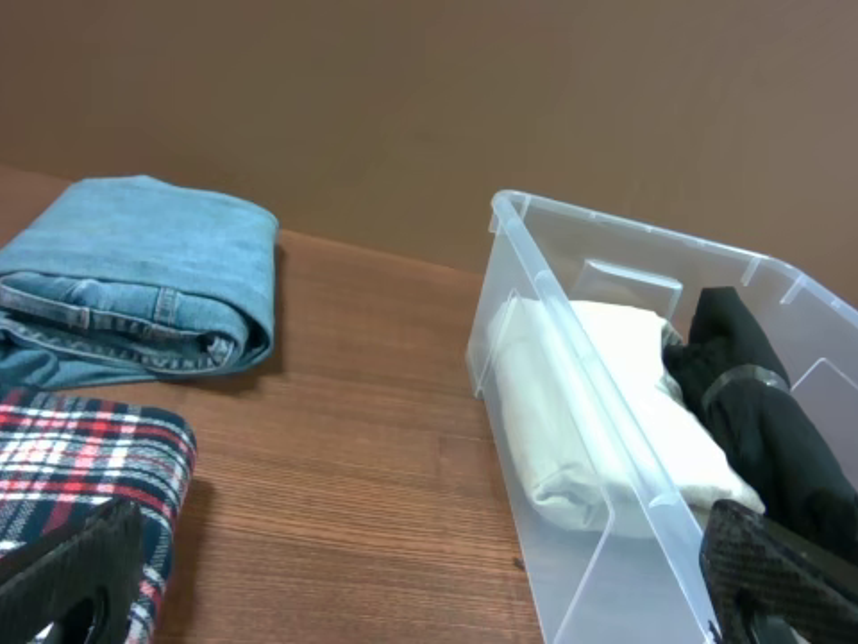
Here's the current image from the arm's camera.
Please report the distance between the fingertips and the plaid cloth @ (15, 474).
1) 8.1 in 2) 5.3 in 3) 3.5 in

1) 8.1 in

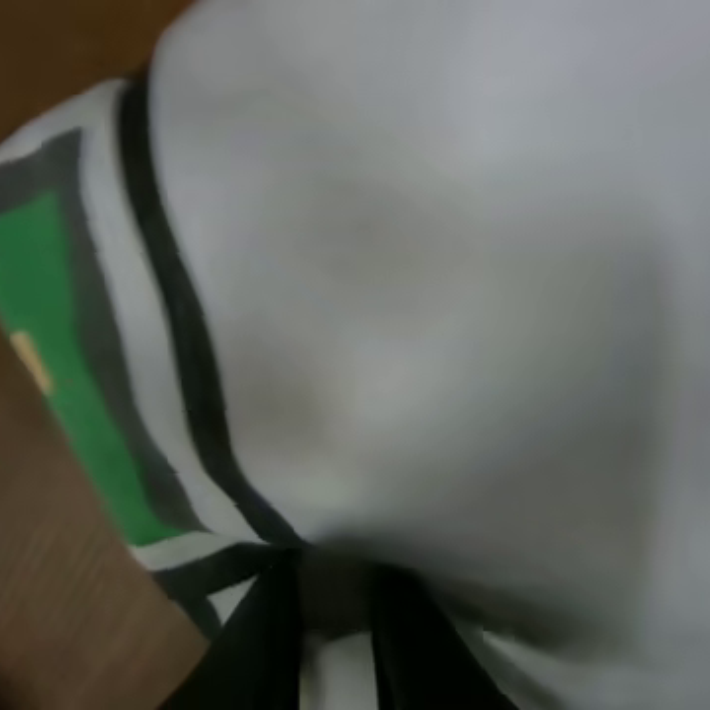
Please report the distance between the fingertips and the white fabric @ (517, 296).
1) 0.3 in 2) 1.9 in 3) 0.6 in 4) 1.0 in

2) 1.9 in

